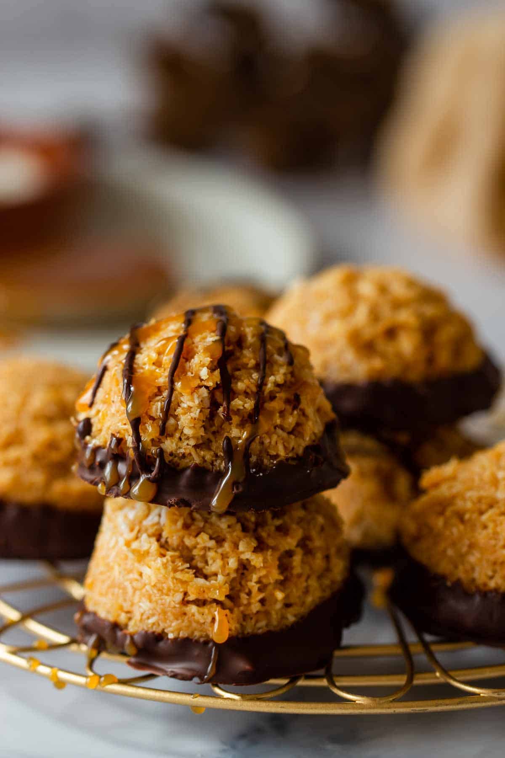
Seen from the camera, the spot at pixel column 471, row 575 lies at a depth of 260 millimeters.
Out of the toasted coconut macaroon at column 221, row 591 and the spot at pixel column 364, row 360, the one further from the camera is the spot at pixel column 364, row 360.
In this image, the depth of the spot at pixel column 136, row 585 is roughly 254 millimeters.
